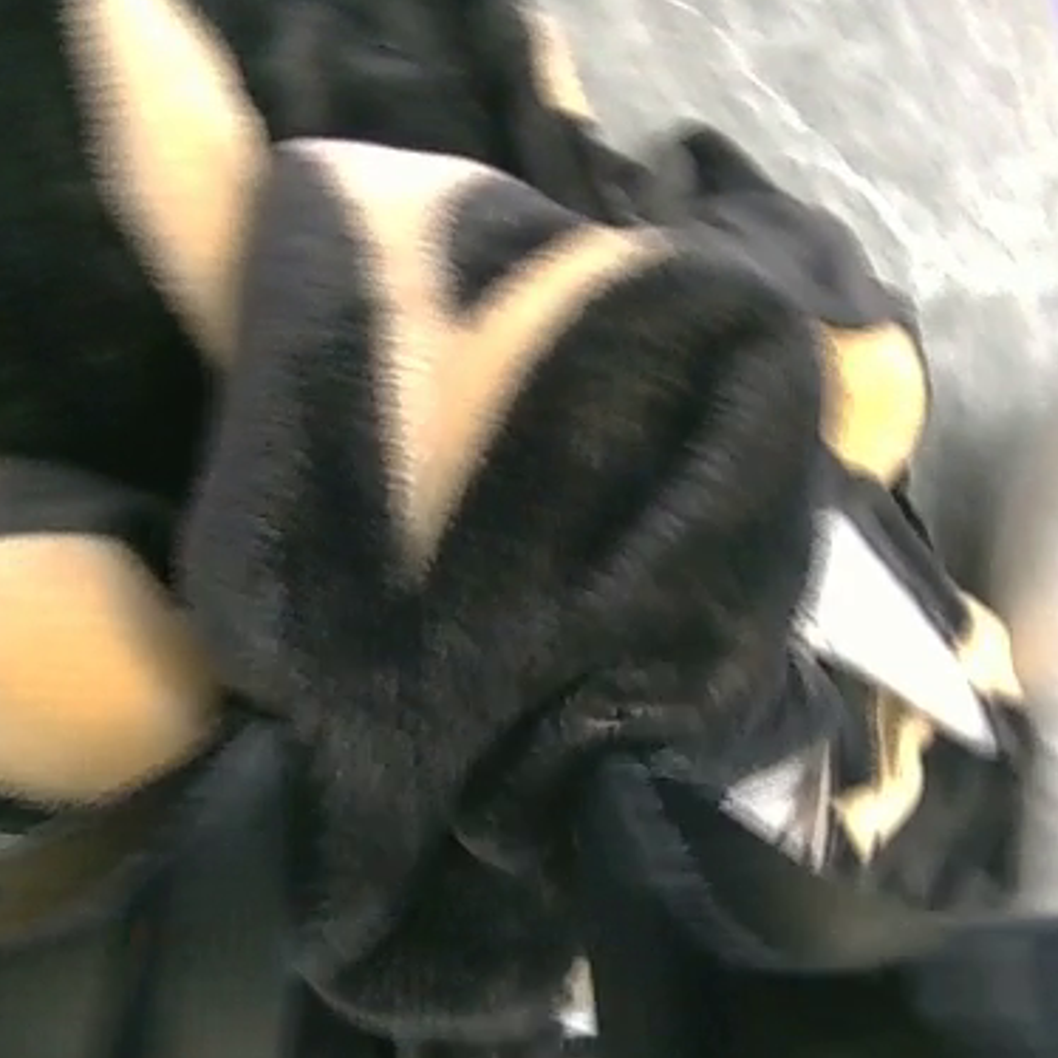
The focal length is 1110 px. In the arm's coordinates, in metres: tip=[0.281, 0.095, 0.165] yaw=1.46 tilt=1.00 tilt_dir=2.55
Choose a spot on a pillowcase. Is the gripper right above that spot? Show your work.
Pillowcase: pixel (465, 504)
Going straight down, the gripper lands at: (444, 698)
Error right in the picture ≈ -0.009 m
Error up in the picture ≈ 0.026 m
Picture right, in the arm's axes = (cos(yaw), sin(yaw)) = (cos(1.46), sin(1.46)) = (0.111, 0.994)
Picture up, in the arm's axes = (-sin(yaw), cos(yaw)) = (-0.994, 0.111)
Move = error right × picture right + error up × picture up = -0.009 × (0.111, 0.994) + 0.026 × (-0.994, 0.111) = (-0.027, -0.006) m
Goal = tip + move = (0.281, 0.095) + (-0.027, -0.006) = (0.254, 0.089) m
Distance to move = √((-0.027)² + (-0.006)²) = 0.028 m
Lined up (within 0.02 m)? 0.028 ≥ 0.02, so no
